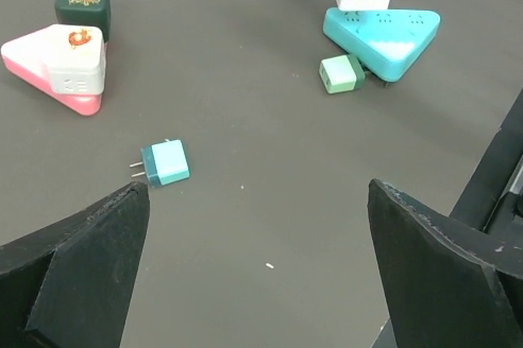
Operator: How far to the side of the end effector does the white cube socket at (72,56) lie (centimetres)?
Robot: Left by 19.5 cm.
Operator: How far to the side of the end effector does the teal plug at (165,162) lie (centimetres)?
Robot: Left by 9.8 cm.
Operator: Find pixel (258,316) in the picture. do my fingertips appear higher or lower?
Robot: Higher.
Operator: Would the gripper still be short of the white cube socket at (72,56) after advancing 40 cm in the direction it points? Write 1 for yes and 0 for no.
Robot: 0
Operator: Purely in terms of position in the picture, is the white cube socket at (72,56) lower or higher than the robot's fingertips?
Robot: Higher.
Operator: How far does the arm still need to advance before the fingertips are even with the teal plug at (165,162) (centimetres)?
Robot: 18.3 cm.
